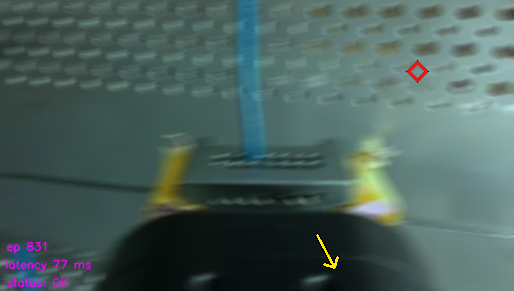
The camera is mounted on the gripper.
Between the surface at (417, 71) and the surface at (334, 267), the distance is 209 millimetres.
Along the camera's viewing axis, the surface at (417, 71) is 260 millimetres out.
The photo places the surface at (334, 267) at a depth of 76 millimetres.
